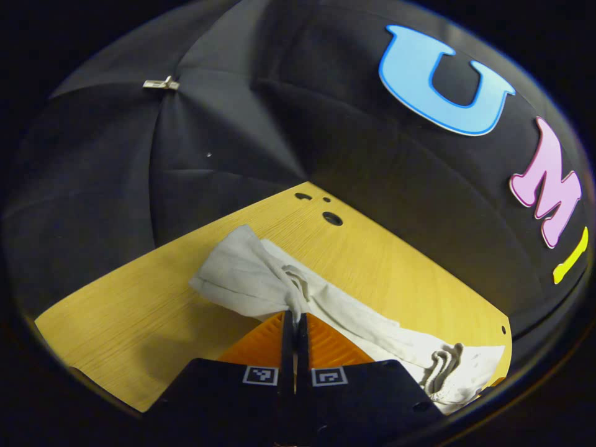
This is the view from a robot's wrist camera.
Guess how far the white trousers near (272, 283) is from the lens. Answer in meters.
0.15
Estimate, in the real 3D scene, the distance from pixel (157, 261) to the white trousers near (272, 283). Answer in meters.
0.16
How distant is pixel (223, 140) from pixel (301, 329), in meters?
0.54
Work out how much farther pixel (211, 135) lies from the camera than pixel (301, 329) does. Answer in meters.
0.35
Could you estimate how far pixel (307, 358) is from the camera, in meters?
0.08
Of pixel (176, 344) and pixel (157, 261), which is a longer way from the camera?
pixel (157, 261)
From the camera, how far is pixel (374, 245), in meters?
0.45
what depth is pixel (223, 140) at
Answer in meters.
0.48
